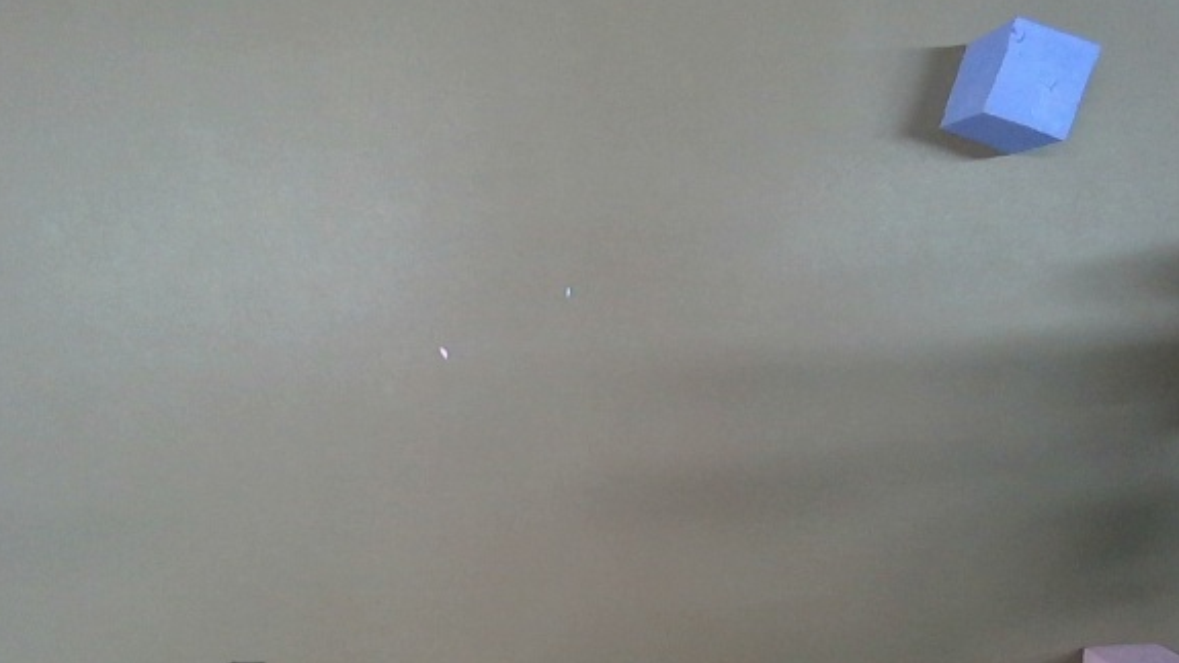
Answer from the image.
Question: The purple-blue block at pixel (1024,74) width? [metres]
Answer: 0.082 m.

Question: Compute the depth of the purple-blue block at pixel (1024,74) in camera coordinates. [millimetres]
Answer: 509 mm.

